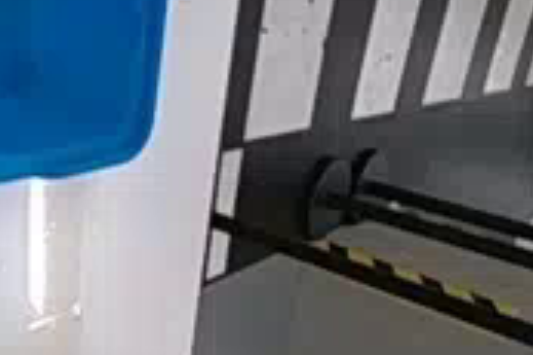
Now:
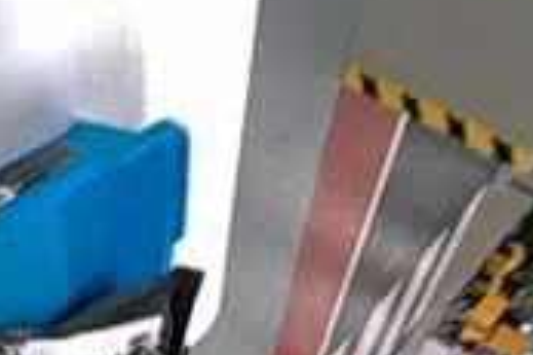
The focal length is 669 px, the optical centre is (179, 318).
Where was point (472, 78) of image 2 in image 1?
out of view
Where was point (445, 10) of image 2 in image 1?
[362, 339]
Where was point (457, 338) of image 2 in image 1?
out of view
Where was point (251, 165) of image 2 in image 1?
out of view
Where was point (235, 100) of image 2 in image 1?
out of view
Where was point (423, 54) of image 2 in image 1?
out of view
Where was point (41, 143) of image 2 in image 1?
out of view
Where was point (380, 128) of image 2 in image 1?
out of view
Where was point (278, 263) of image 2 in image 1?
out of view
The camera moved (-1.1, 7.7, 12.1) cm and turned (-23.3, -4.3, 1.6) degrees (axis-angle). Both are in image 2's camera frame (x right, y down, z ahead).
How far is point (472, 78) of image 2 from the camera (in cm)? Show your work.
In image 1: out of view, so can't triangulate
Depth ≈ 233.1 cm
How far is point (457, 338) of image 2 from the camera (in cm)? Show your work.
In image 1: out of view, so can't triangulate
Depth ≈ 897.7 cm
